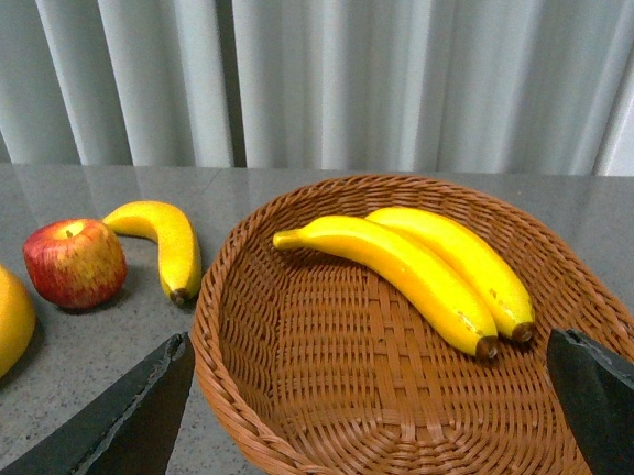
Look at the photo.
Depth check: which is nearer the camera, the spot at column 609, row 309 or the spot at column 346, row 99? The spot at column 609, row 309
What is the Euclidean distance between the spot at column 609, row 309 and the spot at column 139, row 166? About 615 mm
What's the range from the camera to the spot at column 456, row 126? About 645 mm
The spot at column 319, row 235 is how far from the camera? About 368 mm
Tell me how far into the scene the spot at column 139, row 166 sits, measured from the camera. About 659 mm
